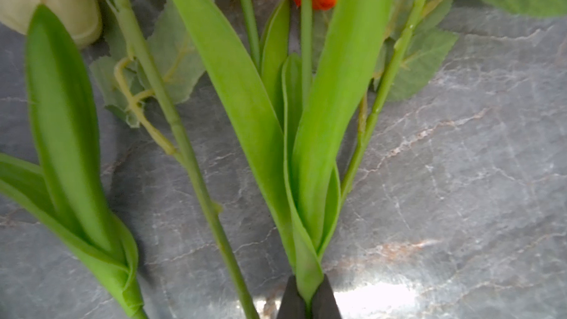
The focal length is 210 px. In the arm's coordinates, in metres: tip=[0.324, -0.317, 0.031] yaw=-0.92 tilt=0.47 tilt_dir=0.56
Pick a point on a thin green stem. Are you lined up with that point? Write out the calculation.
Thin green stem: at (400, 47)
Where the gripper would land: (301, 268)
Gap right in the picture ~ 0.048 m
Gap up in the picture ~ 0.104 m
Picture right, in the arm's axes = (cos(yaw), sin(yaw)) = (cos(-0.92), sin(-0.92)) = (0.606, -0.796)
Picture up, in the arm's axes = (-sin(yaw), cos(yaw)) = (0.796, 0.606)
Move = gap right * picture right + gap up * picture up = 0.048 * (0.606, -0.796) + 0.104 * (0.796, 0.606) = (0.112, 0.025) m
New position = tip + move = (0.324, -0.317) + (0.112, 0.025) = (0.436, -0.292) m
Distance to move = sqrt(0.112**2 + 0.025**2) = 0.115 m
Lined up (within 0.02 m)? 0.115 >= 0.02, so no
